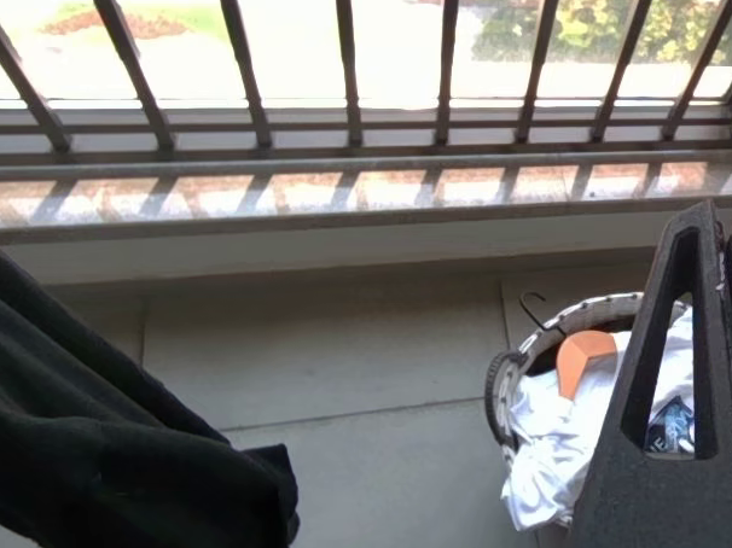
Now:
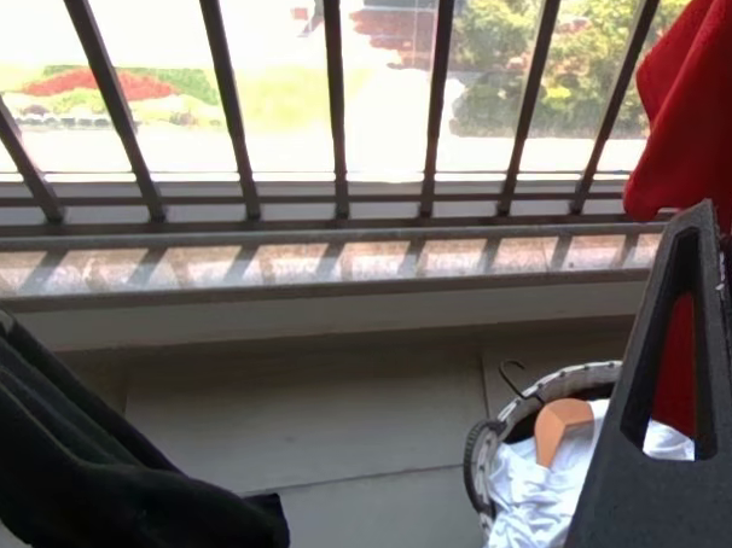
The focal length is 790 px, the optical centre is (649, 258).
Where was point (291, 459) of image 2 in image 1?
[311, 392]
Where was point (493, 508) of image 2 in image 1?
[515, 440]
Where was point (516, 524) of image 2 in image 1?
[539, 456]
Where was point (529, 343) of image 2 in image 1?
[550, 274]
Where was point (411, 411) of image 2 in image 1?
[430, 345]
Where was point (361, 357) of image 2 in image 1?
[379, 292]
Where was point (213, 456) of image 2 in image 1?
[232, 390]
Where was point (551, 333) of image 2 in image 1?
[570, 267]
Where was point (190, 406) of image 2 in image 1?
[209, 339]
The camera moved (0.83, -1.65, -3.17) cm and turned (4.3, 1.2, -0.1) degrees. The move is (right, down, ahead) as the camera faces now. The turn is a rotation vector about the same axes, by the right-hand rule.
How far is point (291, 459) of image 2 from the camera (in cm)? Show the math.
Match in image 1: (311, 392)
Lens distortion: small
With the camera's turn undone = (311, 392) rotated by (-4.3, -1.2, 0.1) degrees = (285, 455)
Disparity in x = 285 - 291 = -6 px, too small to triangulate
Depth ≈ 131.4 cm
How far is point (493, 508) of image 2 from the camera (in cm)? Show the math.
Match in image 1: (515, 440)
Lens distortion: small
With the camera's turn undone = (515, 440) rotated by (-4.3, -1.2, 0.1) degrees = (495, 504)
Disparity in y = 504 - 508 = -4 px, too small to triangulate
Depth ≈ 109.6 cm
